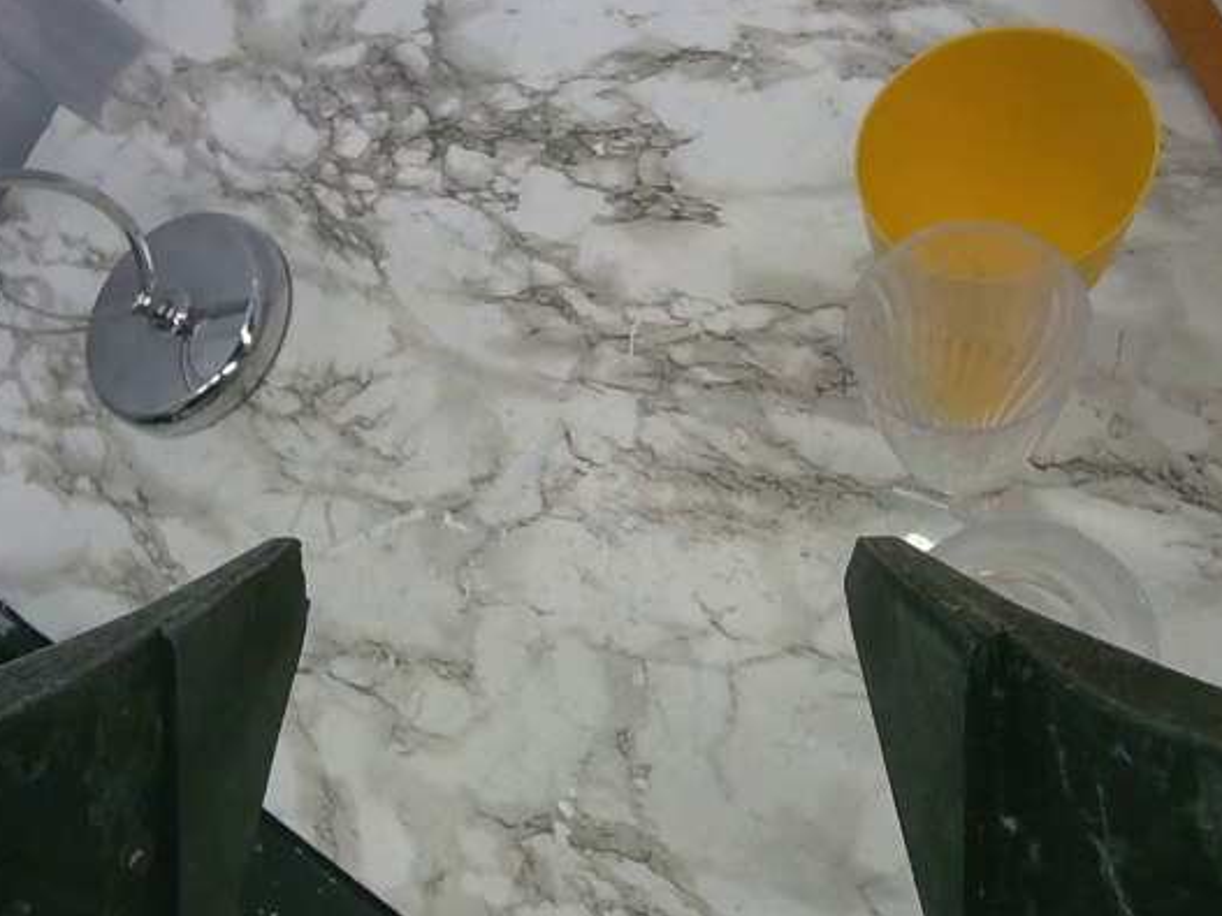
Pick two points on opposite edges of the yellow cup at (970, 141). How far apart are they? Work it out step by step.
True size: about 8.1 cm
Edge pixels: (864, 125), (1152, 169)
Apparent size = sqrt((1152 - 864)^2 + (169 - 125)^2) = 291 px
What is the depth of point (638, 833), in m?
0.403
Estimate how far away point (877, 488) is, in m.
0.410
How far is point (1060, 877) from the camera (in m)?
0.081
